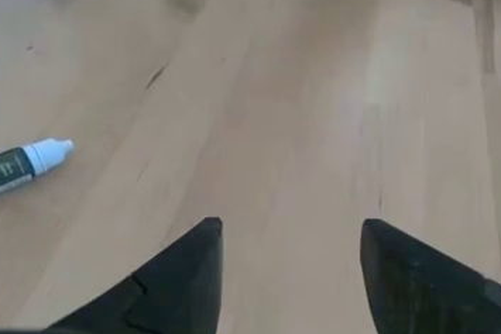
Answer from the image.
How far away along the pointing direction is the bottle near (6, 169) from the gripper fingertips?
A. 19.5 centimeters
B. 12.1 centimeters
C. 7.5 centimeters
B. 12.1 centimeters
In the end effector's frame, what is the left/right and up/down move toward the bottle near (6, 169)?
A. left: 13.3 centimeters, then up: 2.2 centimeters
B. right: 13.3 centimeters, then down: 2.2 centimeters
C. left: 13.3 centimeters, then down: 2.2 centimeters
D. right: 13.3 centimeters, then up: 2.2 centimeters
C. left: 13.3 centimeters, then down: 2.2 centimeters
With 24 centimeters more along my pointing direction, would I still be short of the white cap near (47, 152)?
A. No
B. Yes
A. No
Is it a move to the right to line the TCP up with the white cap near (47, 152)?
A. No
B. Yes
A. No
